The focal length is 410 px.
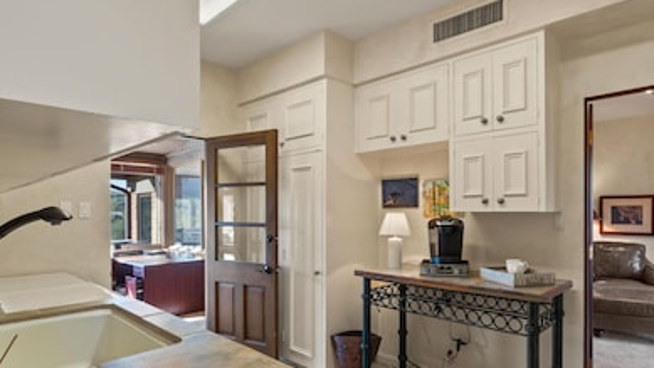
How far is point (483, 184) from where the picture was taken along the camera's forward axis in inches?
99.3

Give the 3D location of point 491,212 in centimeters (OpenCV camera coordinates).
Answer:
(114, 20, 269)

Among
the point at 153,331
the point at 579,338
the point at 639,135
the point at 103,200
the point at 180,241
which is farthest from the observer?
the point at 180,241

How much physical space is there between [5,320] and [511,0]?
2.90 metres

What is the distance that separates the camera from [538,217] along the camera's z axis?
256 cm

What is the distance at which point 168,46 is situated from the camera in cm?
63

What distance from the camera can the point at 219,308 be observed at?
3.72m

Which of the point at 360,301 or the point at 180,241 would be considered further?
the point at 180,241

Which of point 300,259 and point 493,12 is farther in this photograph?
point 300,259

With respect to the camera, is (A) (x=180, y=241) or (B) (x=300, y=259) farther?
(A) (x=180, y=241)

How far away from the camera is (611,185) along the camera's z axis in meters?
5.85

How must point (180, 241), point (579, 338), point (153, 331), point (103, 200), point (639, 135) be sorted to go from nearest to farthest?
point (153, 331) < point (579, 338) < point (103, 200) < point (639, 135) < point (180, 241)

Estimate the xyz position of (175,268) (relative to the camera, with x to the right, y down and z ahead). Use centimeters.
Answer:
(-191, 111, 537)

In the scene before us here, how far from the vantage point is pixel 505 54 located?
8.07 ft

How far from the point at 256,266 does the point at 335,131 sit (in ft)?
4.28

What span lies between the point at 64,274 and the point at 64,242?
0.89 ft

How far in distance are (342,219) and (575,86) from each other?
1.88 metres

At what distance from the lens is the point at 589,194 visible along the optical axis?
7.85 ft

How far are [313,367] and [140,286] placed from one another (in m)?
3.10

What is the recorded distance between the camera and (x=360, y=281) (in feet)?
11.0

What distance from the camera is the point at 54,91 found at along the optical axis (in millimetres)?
536

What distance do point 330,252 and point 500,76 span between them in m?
1.74

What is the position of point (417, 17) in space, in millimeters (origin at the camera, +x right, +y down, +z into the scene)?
(667, -1173, 2938)
